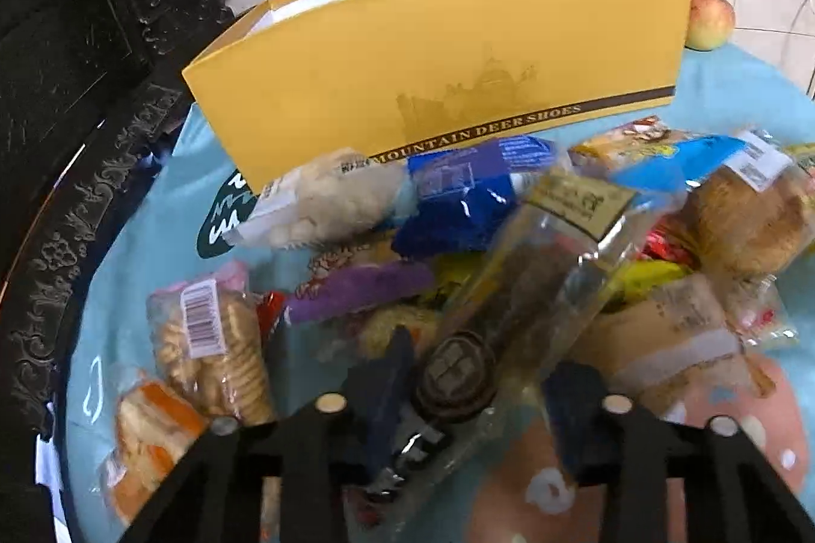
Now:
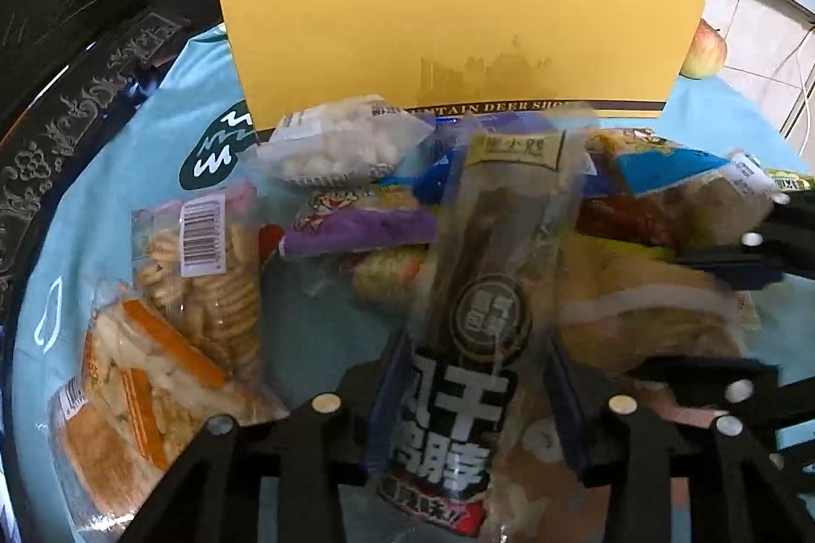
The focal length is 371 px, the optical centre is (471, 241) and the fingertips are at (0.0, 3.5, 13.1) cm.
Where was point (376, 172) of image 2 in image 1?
[357, 230]
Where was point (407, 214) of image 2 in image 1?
[402, 266]
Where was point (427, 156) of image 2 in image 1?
[416, 199]
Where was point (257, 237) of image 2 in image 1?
[255, 312]
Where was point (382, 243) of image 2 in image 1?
[379, 300]
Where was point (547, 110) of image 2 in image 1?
[544, 122]
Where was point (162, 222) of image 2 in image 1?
[169, 307]
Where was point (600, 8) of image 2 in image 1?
[576, 0]
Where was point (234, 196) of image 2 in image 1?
[226, 277]
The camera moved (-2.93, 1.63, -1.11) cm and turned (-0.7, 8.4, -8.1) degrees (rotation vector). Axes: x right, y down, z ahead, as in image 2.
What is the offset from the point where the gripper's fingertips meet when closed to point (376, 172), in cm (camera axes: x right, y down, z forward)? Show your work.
Match in image 1: (357, 230)
Lens distortion: small
Corrected for the turn = (357, 230) rotated by (0.7, -8.4, 8.1) degrees = (298, 204)
Disparity in x = 298 - 376 = -78 px
Pixels from centre = 298 - 471 = -173 px
Depth = (focal length · move right - pixels from centre · move ahead) / disparity = (371 · (-2.93) - (-173) · (-1.11)) / (-78) = (-1087.03 - 192.03) / (-78) = -1279.06 / (-78) = 16.4 cm
Right of the camera ≈ -4.4 cm
Down from the camera ≈ -3.2 cm
From the fingertips = (right, down, depth) - fingertips = (-4.4, -3.2, 16.4) - (0.0, 3.5, 13.1) = (-4.4, -6.7, 3.3) cm
Between the fingers? no
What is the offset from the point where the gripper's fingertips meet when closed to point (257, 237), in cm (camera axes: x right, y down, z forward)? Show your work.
Match in image 1: (255, 312)
Lens distortion: too large to triangulate
Estimated depth ≈ 14.2 cm
Right of the camera ≈ -9.3 cm
Down from the camera ≈ -0.2 cm
From the fingertips = (right, down, depth) - fingertips = (-9.3, -0.2, 14.2) - (0.0, 3.5, 13.1) = (-9.3, -3.7, 1.1) cm
Between the fingers? no
